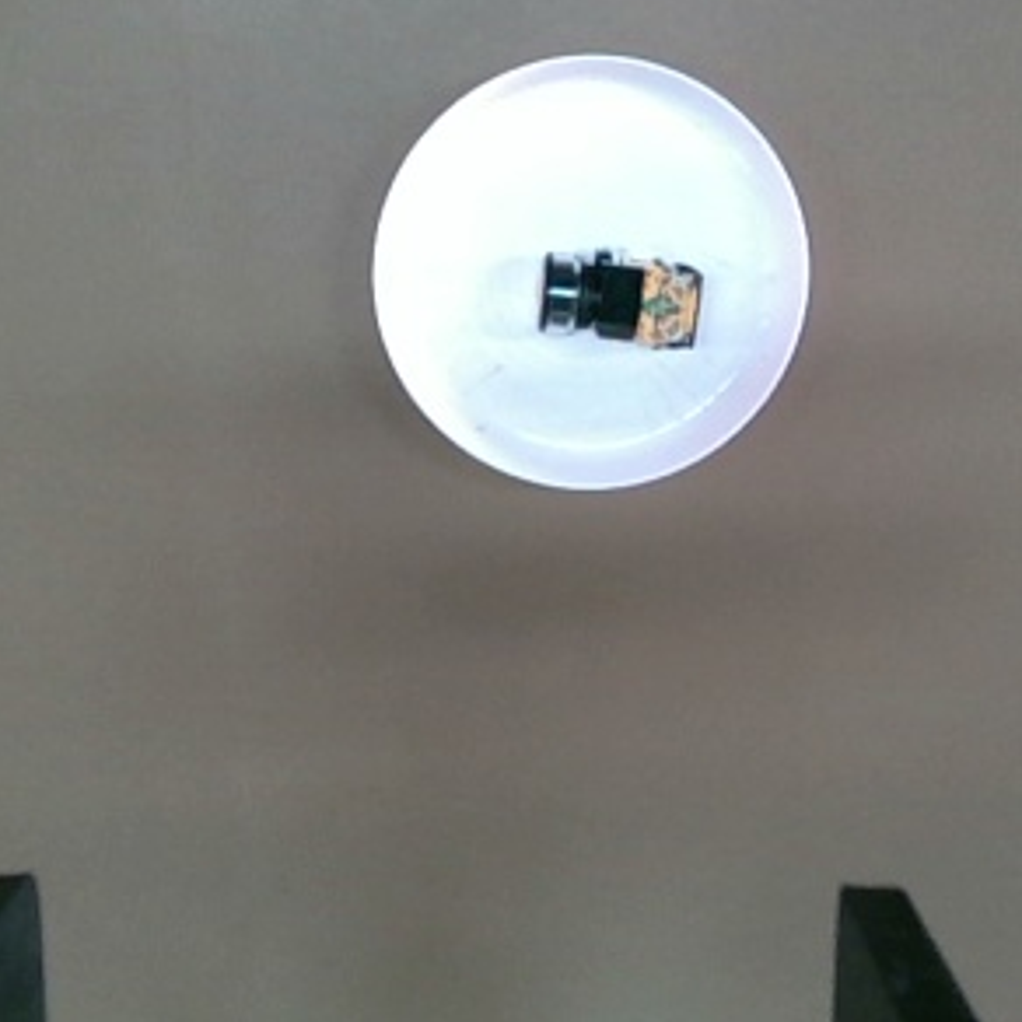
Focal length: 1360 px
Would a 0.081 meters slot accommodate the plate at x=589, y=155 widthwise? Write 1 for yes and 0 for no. 0
